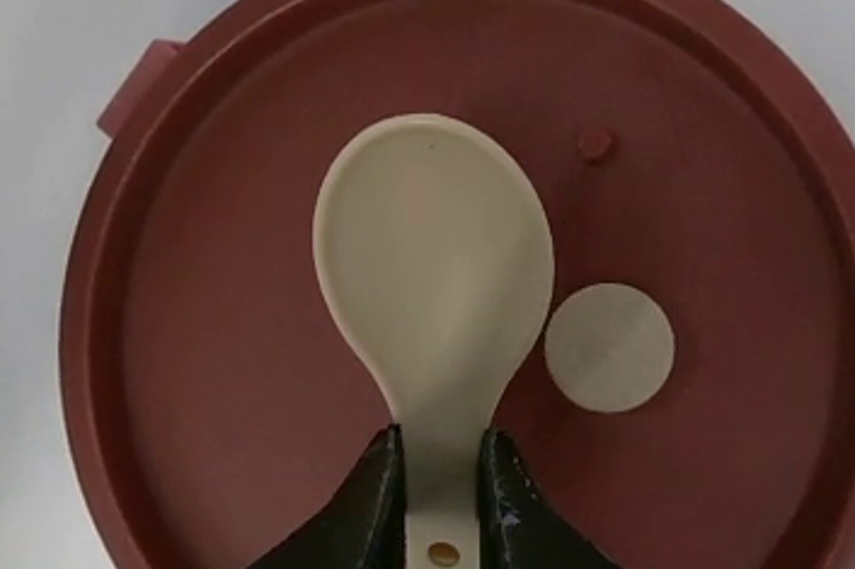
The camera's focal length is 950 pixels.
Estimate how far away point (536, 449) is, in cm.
16.2
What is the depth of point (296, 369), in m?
0.171
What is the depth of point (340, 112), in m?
0.167
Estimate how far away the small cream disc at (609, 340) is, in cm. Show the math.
True size ≈ 2.1 cm
Opposite edges: (609, 284), (609, 412)
Apparent size = 412 - 284 = 128 px
Distance from the camera = focal length * true size / apparent size = 950 * 2.1 / 128 = 15.6 cm
